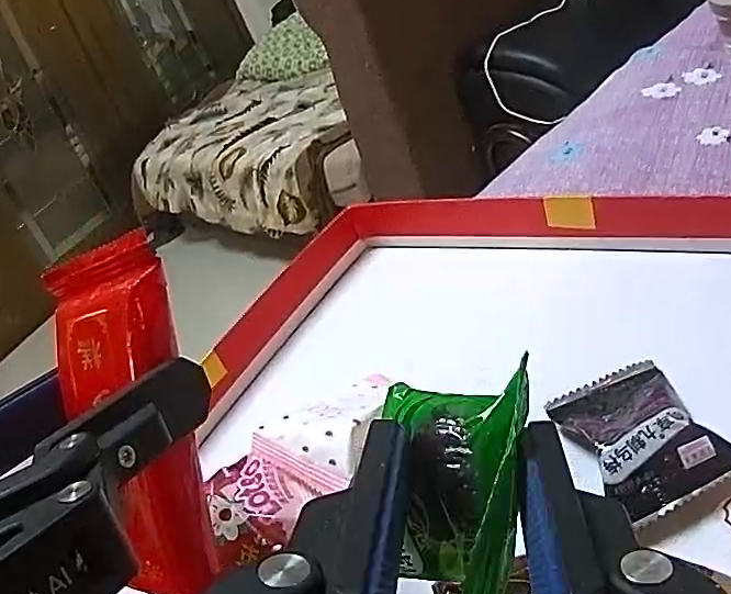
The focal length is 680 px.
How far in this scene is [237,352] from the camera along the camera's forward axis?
0.33m

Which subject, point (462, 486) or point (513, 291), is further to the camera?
point (513, 291)

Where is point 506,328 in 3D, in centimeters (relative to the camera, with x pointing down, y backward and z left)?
(1.4, -29.3, -6.2)

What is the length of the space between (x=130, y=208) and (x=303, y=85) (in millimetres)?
1207

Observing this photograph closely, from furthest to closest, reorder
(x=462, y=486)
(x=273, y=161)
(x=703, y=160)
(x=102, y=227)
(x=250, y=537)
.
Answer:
(x=102, y=227)
(x=273, y=161)
(x=703, y=160)
(x=250, y=537)
(x=462, y=486)

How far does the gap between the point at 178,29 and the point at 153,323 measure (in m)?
3.30

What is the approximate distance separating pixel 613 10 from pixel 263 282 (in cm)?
135.4

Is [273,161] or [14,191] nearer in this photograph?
[273,161]

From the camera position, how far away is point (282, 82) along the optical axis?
8.241 ft

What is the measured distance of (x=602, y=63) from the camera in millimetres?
1297

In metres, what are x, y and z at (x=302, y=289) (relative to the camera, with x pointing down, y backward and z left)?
(-0.004, -0.364, 0.034)

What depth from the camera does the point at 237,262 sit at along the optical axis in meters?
2.40

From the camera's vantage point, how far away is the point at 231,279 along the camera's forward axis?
7.616ft

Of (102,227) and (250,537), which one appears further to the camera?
(102,227)

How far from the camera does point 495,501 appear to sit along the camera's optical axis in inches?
4.51

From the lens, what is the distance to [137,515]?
16.8 cm

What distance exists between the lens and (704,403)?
0.708ft

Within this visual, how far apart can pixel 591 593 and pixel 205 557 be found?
13.0 centimetres

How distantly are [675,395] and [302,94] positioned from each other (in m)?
2.18

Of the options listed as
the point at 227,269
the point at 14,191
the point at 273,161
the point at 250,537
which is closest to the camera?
the point at 250,537

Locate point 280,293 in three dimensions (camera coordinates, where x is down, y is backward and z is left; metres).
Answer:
(-0.002, -0.354, 0.045)

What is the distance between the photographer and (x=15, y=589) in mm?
92

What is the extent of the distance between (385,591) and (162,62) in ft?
10.97
